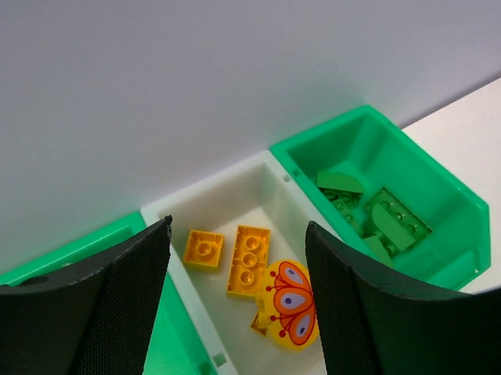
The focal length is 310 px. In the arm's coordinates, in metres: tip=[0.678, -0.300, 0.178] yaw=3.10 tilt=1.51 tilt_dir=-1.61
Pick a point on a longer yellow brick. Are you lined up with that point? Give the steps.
Longer yellow brick: pixel (249, 260)
Where the gripper would land if lowered vertically: (243, 307)
Gap right in the picture ≈ 0.004 m
Gap up in the picture ≈ 0.037 m
Picture right, in the arm's axes = (cos(yaw), sin(yaw)) = (cos(3.10), sin(3.10)) = (-0.999, 0.042)
Picture up, in the arm's axes = (-sin(yaw), cos(yaw)) = (-0.042, -0.999)
Move = gap right × picture right + gap up × picture up = 0.004 × (-0.999, 0.042) + 0.037 × (-0.042, -0.999) = (-0.006, -0.037) m
Target = tip + move = (0.678, -0.300) + (-0.006, -0.037) = (0.672, -0.337) m
Distance to move = √((-0.006)² + (-0.037)²) = 0.037 m
Lined up (within 0.02 m)? 0.037 ≥ 0.02, so no
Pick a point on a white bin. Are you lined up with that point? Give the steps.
White bin: pixel (243, 199)
Where the gripper would land if lowered vertically: (243, 307)
Gap right in the picture ≈ -0.002 m
Gap up in the picture ≈ 0.093 m
Picture right, in the arm's axes = (cos(yaw), sin(yaw)) = (cos(3.10), sin(3.10)) = (-0.999, 0.042)
Picture up, in the arm's axes = (-sin(yaw), cos(yaw)) = (-0.042, -0.999)
Move = gap right × picture right + gap up × picture up = -0.002 × (-0.999, 0.042) + 0.093 × (-0.042, -0.999) = (-0.002, -0.093) m
Target = tip + move = (0.678, -0.300) + (-0.002, -0.093) = (0.676, -0.393) m
Distance to move = √((-0.002)² + (-0.093)²) = 0.093 m
Lined up (within 0.02 m)? 0.093 ≥ 0.02, so no
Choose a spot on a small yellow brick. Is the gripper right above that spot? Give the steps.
Small yellow brick: pixel (204, 248)
Where the gripper would land if lowered vertically: (243, 307)
Gap right in the picture ≈ -0.037 m
Gap up in the picture ≈ 0.049 m
Picture right, in the arm's axes = (cos(yaw), sin(yaw)) = (cos(3.10), sin(3.10)) = (-0.999, 0.042)
Picture up, in the arm's axes = (-sin(yaw), cos(yaw)) = (-0.042, -0.999)
Move = gap right × picture right + gap up × picture up = -0.037 × (-0.999, 0.042) + 0.049 × (-0.042, -0.999) = (0.035, -0.051) m
Target = tip + move = (0.678, -0.300) + (0.035, -0.051) = (0.713, -0.351) m
Distance to move = √(0.035² + (-0.051)²) = 0.062 m
Lined up (within 0.02 m)? 0.062 ≥ 0.02, so no
